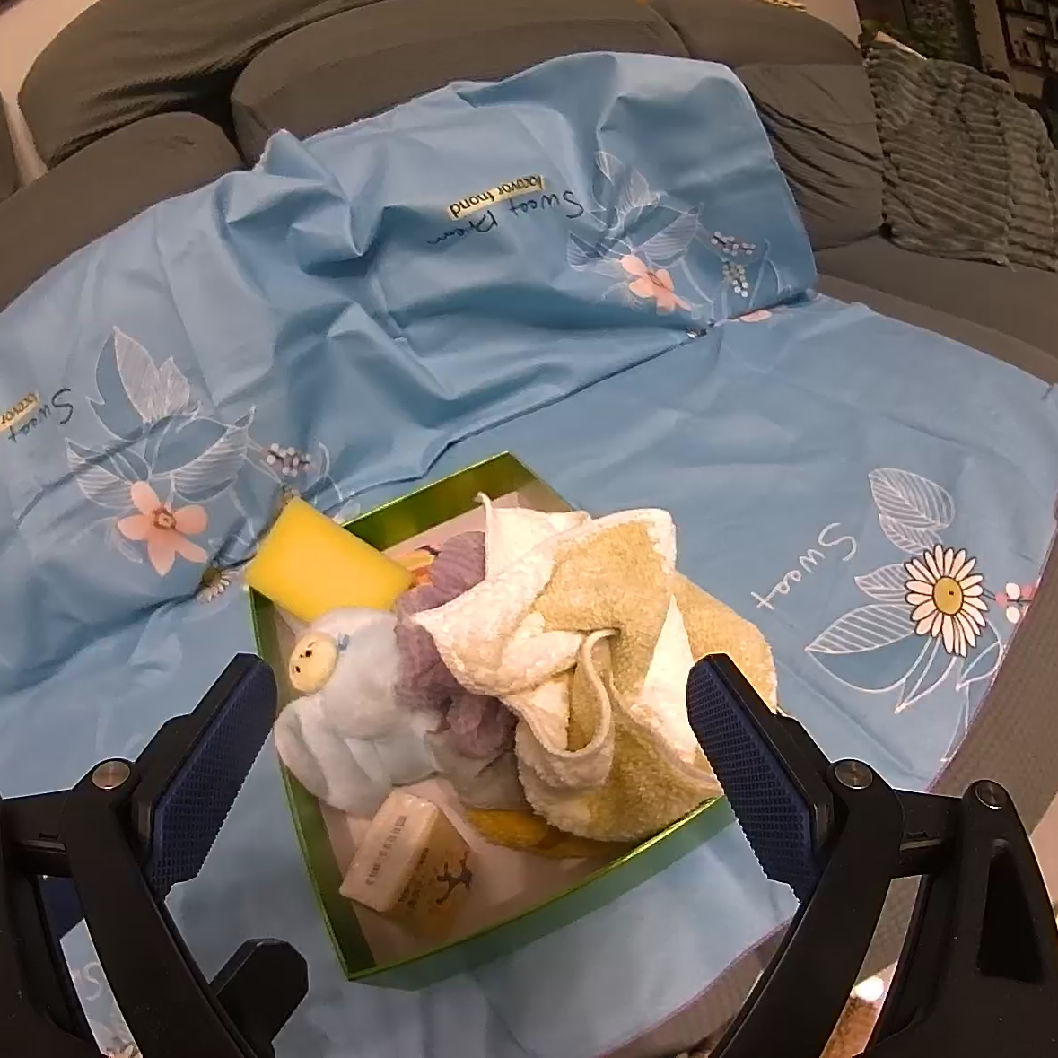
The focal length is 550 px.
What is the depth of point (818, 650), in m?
0.257
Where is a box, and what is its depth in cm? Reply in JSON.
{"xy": [375, 950], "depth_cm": 17.2}
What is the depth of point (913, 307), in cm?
53.0
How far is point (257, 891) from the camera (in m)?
0.239
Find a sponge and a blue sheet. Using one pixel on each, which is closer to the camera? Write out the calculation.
Sponge: at (310, 565), depth ~ 31.7 cm
Blue sheet: at (564, 266), depth ~ 49.1 cm
Depths: 31.7 < 49.1
Answer: sponge
